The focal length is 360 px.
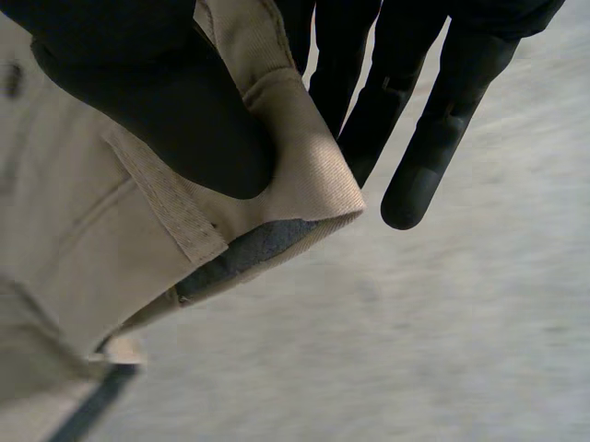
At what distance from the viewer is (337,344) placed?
545 millimetres

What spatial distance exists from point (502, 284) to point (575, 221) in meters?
0.192

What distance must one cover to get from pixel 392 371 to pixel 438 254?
0.201 meters

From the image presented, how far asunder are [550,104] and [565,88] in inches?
2.04

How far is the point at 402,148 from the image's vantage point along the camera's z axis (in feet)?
2.081

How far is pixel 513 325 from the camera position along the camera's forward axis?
1.916 feet

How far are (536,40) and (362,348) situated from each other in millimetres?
690

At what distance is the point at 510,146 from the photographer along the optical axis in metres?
0.659

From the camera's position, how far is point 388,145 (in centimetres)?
63.4

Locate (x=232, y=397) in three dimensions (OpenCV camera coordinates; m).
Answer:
(-0.083, 0.254, 0.511)

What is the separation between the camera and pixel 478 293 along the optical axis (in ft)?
1.937

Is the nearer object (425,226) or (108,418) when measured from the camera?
(108,418)

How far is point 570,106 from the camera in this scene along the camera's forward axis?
2.274 ft

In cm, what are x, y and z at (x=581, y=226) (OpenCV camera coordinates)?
(51.4, 1.4, 63.9)

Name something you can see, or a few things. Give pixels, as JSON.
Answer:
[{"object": "garment", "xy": [112, 258]}]

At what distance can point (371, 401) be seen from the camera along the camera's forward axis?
53.2 cm
